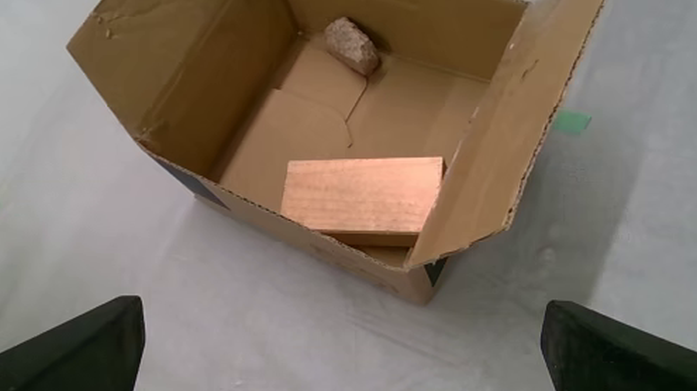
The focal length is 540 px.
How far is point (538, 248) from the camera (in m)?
0.405
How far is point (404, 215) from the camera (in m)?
0.400
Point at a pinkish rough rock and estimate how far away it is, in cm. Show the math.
Pixel: (348, 42)
Endpoints: (340, 60), (364, 34)
Span in the image = √((364 - 340)² + (60 - 34)²) = 35 px
Physical span ≈ 3.1 cm
Depth = focal length × physical span / span in the image = 540 × 3.1 / 35 = 47.8 cm
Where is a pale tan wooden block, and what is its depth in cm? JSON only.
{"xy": [363, 201], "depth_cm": 41.5}
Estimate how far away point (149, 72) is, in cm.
42.0
